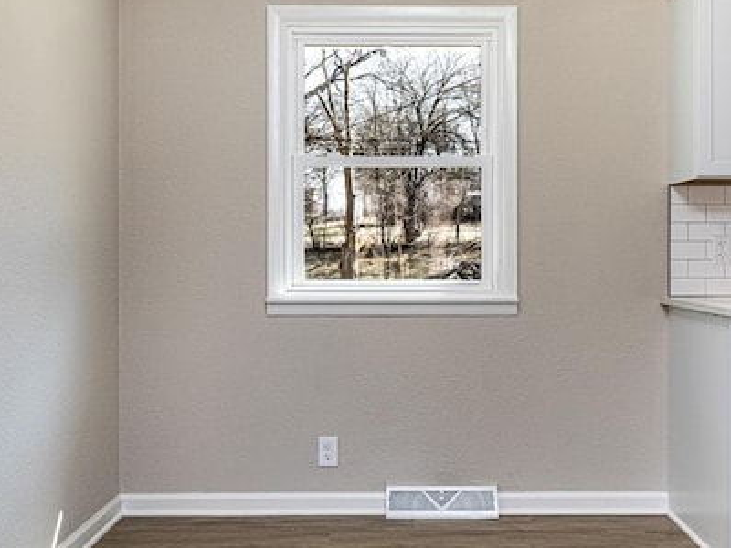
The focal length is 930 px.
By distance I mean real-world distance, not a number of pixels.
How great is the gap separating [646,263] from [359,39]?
1.51 metres

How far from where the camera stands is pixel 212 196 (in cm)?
386

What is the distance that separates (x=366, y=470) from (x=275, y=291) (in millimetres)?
826

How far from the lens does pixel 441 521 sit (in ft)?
12.1

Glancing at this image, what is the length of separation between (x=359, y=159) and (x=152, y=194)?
33.7 inches

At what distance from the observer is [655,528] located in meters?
3.55

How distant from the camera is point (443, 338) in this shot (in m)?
3.82

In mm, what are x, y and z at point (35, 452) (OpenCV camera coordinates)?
(-1039, 563, 3014)

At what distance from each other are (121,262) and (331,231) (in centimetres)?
87

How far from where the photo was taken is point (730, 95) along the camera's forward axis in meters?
3.38

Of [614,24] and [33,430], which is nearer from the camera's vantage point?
[33,430]

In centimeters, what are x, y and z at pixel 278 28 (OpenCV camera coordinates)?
(-35, -101, 384)

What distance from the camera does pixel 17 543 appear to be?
2.86 metres

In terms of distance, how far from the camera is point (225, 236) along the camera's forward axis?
12.7ft

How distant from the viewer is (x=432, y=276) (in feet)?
12.9

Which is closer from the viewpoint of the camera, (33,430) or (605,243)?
(33,430)

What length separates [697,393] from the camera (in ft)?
11.0

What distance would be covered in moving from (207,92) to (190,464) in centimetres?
153

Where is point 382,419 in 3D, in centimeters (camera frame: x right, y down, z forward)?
(7, 60, 383)

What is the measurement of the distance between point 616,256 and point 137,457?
2.14m
